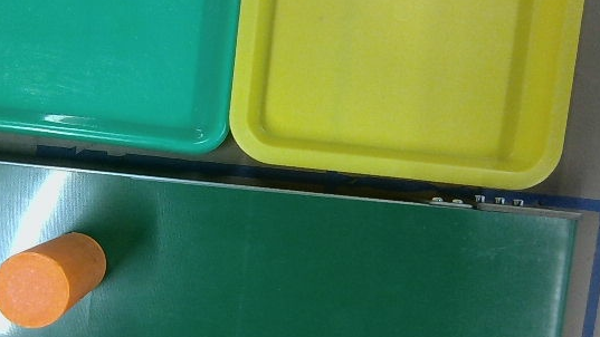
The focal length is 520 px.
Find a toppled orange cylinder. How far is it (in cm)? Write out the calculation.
Location: (45, 279)
Edge pixels: (26, 250), (73, 305)
Size in pixels = sqrt((73 - 26)^2 + (305 - 250)^2) = 72 px
Actual size: about 4.2 cm
Distance = focal length * actual size / size in pixels = 520 * 4.2 / 72 = 30.3 cm
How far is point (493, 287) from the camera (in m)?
0.377
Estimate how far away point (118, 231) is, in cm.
37.6
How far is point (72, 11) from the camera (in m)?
0.425
